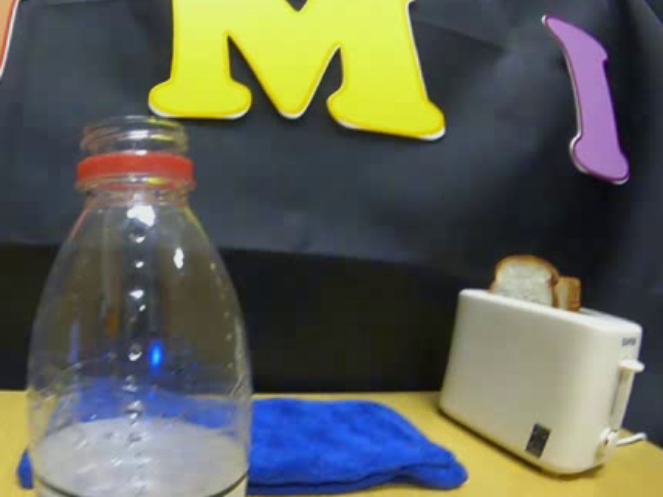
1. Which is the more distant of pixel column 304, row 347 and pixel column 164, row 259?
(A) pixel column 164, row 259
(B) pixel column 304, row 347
B
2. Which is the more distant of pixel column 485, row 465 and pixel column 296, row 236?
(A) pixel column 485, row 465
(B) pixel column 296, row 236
B
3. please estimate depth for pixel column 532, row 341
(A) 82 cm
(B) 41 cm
B
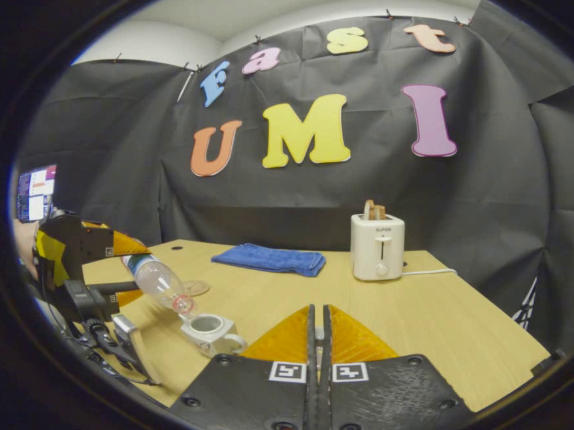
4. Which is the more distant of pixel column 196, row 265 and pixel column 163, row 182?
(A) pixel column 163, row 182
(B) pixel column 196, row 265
A
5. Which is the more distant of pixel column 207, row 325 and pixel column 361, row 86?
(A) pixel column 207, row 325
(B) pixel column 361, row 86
B
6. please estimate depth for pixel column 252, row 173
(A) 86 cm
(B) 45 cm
A
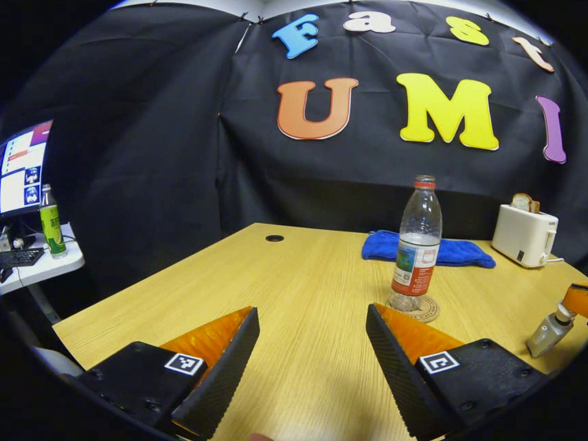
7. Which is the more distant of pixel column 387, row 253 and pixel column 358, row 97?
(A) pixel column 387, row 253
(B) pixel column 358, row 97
B
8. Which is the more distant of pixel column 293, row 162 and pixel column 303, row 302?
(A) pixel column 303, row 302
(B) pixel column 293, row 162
B
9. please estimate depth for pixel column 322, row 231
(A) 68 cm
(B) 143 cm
A
